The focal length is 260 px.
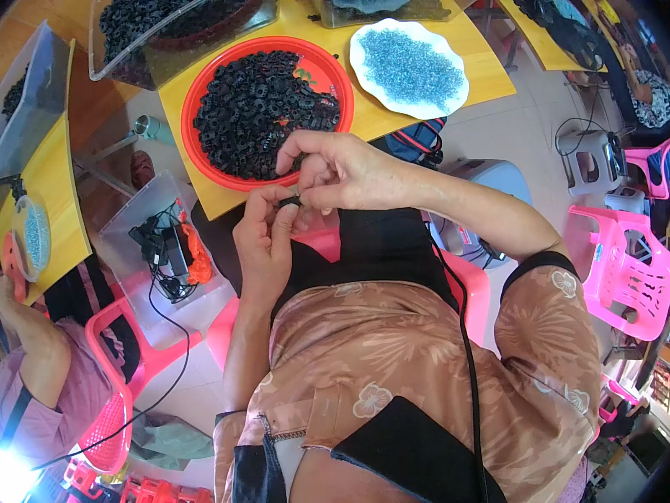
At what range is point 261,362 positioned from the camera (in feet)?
0.98

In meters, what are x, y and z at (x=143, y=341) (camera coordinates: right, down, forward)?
(-0.575, 0.273, 0.595)

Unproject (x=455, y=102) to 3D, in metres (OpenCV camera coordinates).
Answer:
(0.185, -0.223, 0.314)

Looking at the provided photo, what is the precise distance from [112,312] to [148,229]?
25.5cm

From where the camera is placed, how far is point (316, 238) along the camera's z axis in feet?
1.88

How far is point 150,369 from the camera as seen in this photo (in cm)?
62.1

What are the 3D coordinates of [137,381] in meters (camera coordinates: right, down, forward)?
(-0.616, 0.411, 0.561)

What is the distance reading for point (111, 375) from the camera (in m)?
0.40

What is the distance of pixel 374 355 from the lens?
0.780 feet

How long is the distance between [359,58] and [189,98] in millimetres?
254

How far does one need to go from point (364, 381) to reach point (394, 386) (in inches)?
1.22

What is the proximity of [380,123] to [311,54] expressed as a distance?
14.8cm

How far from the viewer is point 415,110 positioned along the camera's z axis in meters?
0.32

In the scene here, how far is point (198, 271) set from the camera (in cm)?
57.4

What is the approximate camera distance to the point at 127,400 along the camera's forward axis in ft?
1.30

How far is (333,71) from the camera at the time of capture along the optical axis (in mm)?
302
